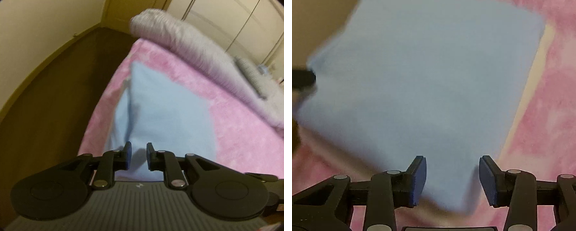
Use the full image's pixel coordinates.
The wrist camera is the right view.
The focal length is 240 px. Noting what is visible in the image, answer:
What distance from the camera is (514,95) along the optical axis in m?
0.207

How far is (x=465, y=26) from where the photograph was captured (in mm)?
229

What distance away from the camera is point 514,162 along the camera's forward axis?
0.203 meters

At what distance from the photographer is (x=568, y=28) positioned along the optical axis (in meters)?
0.276

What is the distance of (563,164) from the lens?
0.193 meters

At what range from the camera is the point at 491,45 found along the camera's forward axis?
217mm

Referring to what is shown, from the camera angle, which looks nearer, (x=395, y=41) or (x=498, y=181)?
(x=498, y=181)

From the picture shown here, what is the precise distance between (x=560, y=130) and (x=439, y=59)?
0.444ft

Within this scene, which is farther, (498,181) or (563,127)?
(563,127)

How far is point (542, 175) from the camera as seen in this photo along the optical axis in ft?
0.630

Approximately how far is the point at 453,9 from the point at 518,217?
0.230m

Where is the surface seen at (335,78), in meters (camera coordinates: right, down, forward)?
(-0.100, -0.036, 0.225)

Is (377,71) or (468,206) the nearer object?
(468,206)

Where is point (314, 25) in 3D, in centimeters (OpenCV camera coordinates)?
(-57.9, -42.3, 98.9)

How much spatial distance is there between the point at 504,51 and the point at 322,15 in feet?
3.528

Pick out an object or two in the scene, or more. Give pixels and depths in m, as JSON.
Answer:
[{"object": "folded light blue cloth", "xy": [418, 74], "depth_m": 0.212}]

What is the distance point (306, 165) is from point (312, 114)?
0.101m

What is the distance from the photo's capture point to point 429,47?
0.728 feet
